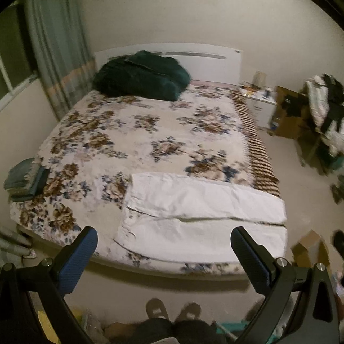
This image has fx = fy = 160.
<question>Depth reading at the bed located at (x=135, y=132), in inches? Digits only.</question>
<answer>41.1</answer>
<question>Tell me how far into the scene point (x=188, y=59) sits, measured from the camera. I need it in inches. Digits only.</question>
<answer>59.0</answer>
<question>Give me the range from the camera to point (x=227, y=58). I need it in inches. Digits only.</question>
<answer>56.5</answer>
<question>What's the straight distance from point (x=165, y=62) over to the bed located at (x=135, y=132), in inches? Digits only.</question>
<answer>35.8</answer>
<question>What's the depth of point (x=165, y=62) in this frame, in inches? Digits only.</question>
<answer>53.2</answer>
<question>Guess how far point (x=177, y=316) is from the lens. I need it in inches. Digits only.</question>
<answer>28.9</answer>
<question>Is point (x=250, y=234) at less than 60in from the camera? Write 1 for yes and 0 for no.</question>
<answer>1</answer>
